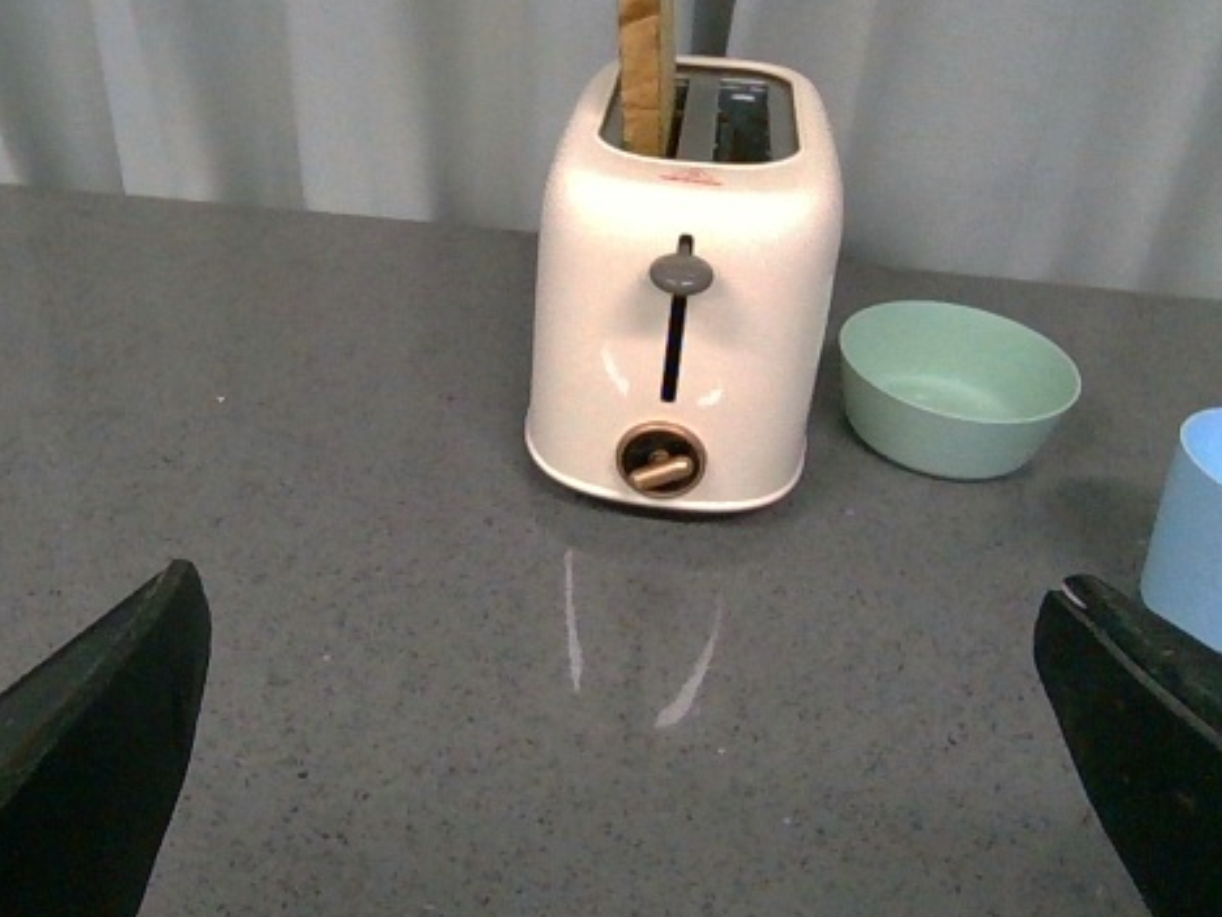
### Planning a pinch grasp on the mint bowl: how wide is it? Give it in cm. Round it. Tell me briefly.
roughly 12cm

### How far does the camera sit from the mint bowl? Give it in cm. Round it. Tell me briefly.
59cm.

